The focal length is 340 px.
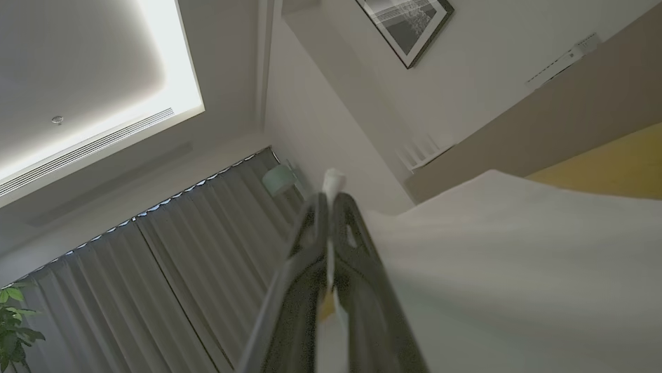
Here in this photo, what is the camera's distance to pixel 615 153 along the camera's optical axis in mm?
737

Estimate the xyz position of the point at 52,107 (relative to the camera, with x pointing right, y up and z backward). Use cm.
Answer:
(-183.7, 51.9, -217.1)

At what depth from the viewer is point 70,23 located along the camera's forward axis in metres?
1.755

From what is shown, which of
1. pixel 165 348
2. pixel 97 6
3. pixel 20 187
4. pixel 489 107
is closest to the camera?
pixel 489 107

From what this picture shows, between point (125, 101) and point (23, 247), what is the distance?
1850mm

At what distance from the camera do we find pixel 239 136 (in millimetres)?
3749

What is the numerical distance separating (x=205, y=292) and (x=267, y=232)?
823 mm

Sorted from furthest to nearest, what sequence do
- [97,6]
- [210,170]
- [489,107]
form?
[210,170]
[97,6]
[489,107]

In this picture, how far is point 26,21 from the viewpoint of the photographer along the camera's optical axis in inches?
63.50

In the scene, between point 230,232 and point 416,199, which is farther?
point 230,232

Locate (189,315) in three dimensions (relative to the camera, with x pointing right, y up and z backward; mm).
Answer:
(-1330, -1208, -3215)

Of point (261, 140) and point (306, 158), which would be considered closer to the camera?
point (306, 158)

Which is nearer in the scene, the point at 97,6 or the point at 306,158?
the point at 97,6

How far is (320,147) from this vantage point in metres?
2.627

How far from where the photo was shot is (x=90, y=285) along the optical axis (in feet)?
10.208

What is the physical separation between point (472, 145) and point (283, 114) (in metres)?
1.942

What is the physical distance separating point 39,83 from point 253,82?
4.966 ft

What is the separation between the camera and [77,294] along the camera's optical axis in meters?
3.067

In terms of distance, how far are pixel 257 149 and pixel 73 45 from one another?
2.082 metres

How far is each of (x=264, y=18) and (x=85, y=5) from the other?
39.58 inches

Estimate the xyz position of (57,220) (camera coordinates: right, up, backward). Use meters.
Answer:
(-2.565, -0.324, -3.115)

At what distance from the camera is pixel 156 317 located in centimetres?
315.3

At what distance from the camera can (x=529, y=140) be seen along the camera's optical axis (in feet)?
3.649
